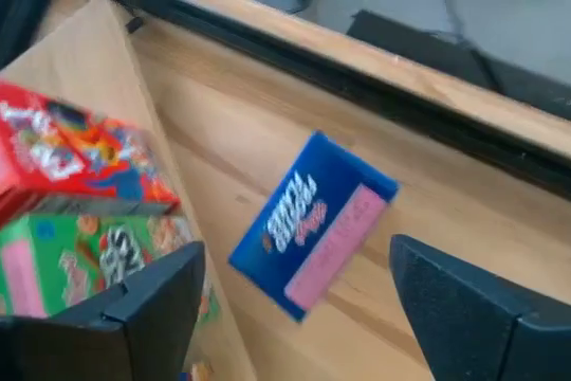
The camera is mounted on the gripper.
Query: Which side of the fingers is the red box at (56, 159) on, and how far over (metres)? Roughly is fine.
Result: Maybe 0.11 metres to the left.
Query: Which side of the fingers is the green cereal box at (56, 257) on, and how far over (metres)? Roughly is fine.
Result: Maybe 0.10 metres to the left.
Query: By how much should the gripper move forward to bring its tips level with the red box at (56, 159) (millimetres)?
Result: Approximately 65 millimetres.
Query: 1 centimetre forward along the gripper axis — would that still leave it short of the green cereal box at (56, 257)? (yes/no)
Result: Yes.
